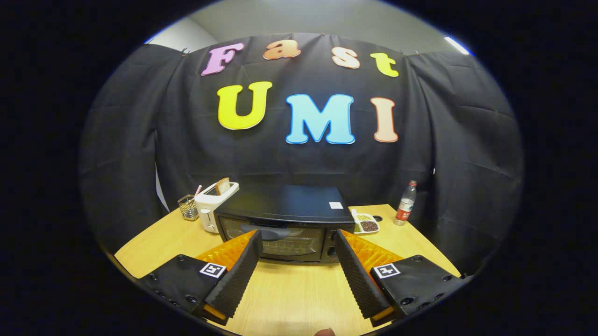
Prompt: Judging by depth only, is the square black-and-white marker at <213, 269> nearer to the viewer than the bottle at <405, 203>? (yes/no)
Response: yes

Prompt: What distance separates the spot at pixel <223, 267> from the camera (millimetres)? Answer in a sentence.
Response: The distance from the camera to the spot at pixel <223, 267> is 67mm.

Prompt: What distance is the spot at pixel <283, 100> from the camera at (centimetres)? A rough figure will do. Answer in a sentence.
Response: Along the camera's viewing axis, the spot at pixel <283, 100> is 69cm out.

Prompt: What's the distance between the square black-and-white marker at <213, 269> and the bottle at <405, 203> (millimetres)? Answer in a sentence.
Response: Going straight from the square black-and-white marker at <213, 269> to the bottle at <405, 203> covers 568mm.

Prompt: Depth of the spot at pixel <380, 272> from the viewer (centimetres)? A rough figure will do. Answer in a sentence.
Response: Along the camera's viewing axis, the spot at pixel <380, 272> is 6cm out.

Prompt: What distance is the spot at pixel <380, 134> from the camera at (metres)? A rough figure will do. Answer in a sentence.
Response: The estimated depth of the spot at pixel <380, 134> from the camera is 0.73m.

